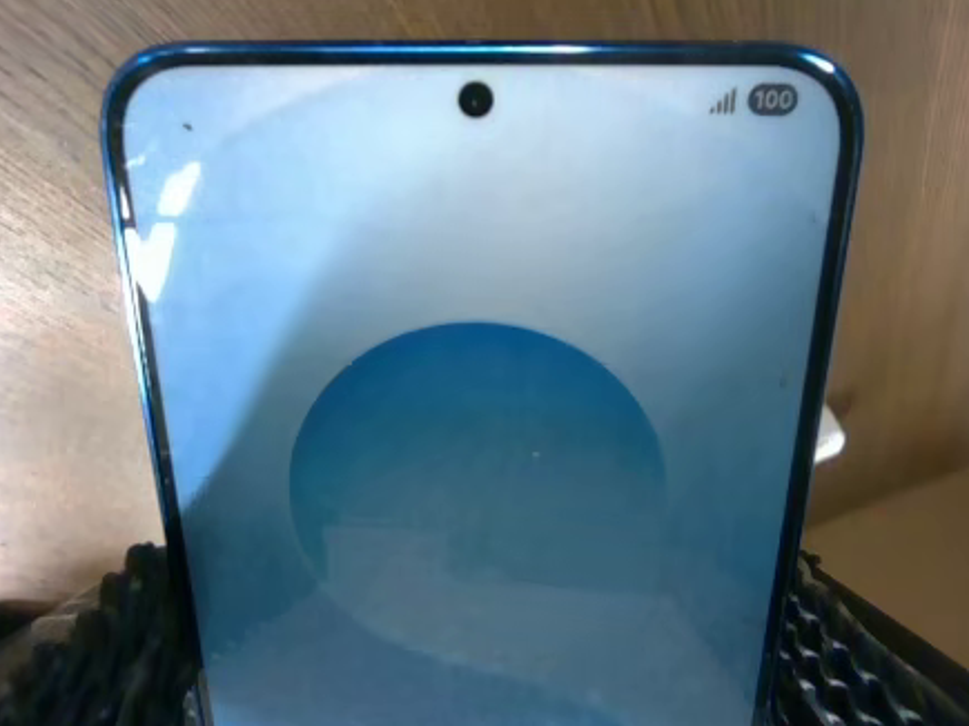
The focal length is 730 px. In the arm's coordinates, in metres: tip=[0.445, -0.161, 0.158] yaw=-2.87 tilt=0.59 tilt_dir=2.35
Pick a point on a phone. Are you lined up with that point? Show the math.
Phone: pixel (482, 248)
Where the gripper would land: (488, 595)
Gap right in the image ≈ 0.006 m
Gap up in the image ≈ 0.041 m
Image right, in the arm's axes = (cos(yaw), sin(yaw)) = (cos(-2.87), sin(-2.87)) = (-0.963, -0.268)
Image up, in the arm's axes = (-sin(yaw), cos(yaw)) = (0.268, -0.963)
Move = gap right · image right + gap up · image up = 0.006 · (-0.963, -0.268) + 0.041 · (0.268, -0.963) = (0.005, -0.041) m
Goal = tip + move = (0.445, -0.161) + (0.005, -0.041) = (0.450, -0.202) m
Length of the move = √(0.005² + (-0.041)²) = 0.041 m
Lined up (within 0.02 m)? 0.041 ≥ 0.02, so no
